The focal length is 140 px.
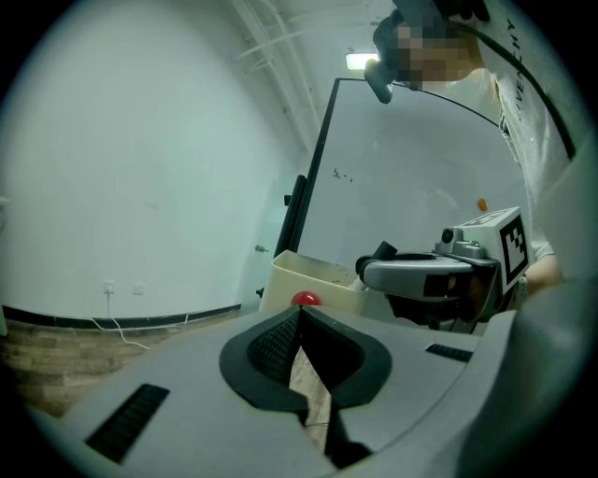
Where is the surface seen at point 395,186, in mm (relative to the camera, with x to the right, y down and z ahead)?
(203, -108, 252)

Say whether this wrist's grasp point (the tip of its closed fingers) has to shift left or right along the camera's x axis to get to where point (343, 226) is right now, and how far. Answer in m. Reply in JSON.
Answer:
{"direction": "right", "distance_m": 0.077}

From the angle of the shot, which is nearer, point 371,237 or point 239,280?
point 371,237

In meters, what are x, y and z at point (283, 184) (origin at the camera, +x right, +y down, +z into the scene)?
(-0.262, -0.934, 2.368)

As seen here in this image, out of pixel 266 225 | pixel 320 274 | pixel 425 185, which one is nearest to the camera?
pixel 320 274

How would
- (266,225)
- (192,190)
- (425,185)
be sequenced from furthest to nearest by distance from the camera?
(266,225)
(192,190)
(425,185)

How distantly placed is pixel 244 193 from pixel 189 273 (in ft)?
3.776

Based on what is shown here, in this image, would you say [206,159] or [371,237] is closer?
[371,237]

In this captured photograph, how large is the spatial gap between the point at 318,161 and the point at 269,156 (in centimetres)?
201.0

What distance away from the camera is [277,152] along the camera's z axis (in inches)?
82.11

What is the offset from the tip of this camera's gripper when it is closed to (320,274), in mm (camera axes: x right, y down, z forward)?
(23, 1, 89)

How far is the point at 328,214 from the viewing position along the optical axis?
0.896 feet

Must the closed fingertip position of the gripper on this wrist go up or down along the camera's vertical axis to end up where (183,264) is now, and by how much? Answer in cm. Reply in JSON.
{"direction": "down", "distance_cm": 22.5}

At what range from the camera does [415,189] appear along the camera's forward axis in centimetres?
24.0

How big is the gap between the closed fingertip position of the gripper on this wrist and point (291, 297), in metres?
0.043

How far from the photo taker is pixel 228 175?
144.9 centimetres

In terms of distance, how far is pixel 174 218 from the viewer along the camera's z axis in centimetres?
103.6

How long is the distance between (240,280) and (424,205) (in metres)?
2.163

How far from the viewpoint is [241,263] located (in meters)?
1.908

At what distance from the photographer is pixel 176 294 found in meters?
1.156

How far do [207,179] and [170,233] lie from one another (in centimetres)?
65.1

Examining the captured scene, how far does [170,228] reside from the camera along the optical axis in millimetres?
1022

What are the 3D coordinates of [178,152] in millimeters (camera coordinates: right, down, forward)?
(-1053, -750, 904)

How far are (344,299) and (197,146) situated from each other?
1.652 meters

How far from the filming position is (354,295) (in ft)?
0.448

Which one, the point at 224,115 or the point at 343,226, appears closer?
the point at 343,226

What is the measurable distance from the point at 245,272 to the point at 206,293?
25.20 inches
